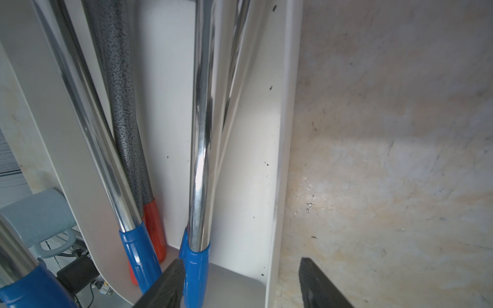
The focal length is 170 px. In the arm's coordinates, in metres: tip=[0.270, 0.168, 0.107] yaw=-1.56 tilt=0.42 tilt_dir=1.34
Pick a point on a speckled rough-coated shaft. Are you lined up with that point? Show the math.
Speckled rough-coated shaft: pixel (106, 13)
Going straight down, the gripper lands at: (281, 182)
Gap right in the picture ~ -0.146 m
Gap up in the picture ~ 0.137 m
Picture right, in the arm's axes = (cos(yaw), sin(yaw)) = (cos(-1.56), sin(-1.56)) = (0.011, -1.000)
Picture up, in the arm's axes = (-sin(yaw), cos(yaw)) = (1.000, 0.011)
Move = gap right * picture right + gap up * picture up = -0.146 * (0.011, -1.000) + 0.137 * (1.000, 0.011) = (0.135, 0.148) m
Target = tip + move = (0.270, 0.168) + (0.135, 0.148) = (0.405, 0.316) m
Distance to move = sqrt(0.135**2 + 0.148**2) = 0.200 m
Lined up (within 0.02 m)? 0.200 >= 0.02, so no
